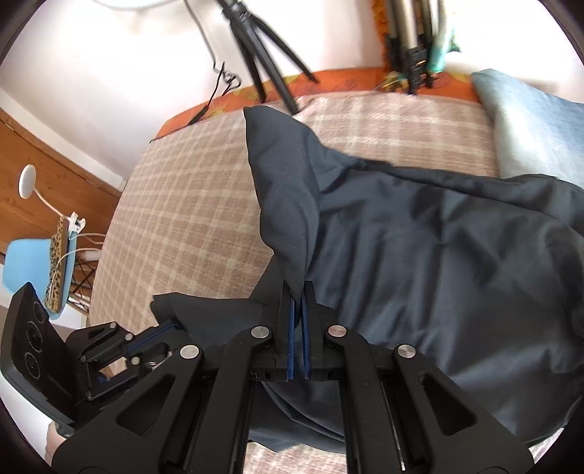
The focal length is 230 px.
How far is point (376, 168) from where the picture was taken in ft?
0.611

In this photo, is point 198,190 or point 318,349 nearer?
point 318,349

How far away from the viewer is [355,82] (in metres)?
0.269

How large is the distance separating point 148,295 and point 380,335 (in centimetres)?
31.9

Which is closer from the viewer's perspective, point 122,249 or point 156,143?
point 122,249

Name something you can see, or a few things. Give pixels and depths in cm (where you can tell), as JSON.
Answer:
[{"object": "folded light blue cloth", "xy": [529, 120]}, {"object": "checked beige bed cover", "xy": [190, 212], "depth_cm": 29.7}, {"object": "blue chair", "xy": [33, 263]}]

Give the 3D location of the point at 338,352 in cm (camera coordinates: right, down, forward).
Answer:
(1.6, 4.2, 6.8)

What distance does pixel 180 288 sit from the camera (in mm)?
257

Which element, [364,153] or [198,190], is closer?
[364,153]

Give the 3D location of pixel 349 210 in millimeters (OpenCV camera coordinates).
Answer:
(48, -17, 178)

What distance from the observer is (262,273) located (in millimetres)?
219

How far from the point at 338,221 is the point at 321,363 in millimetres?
129

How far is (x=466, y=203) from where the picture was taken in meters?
0.137

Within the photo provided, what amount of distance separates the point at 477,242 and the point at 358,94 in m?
0.242

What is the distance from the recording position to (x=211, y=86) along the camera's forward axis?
0.378 metres

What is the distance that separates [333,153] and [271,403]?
0.225 metres

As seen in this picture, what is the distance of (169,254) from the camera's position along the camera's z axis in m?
0.285

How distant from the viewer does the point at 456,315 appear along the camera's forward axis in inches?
4.59
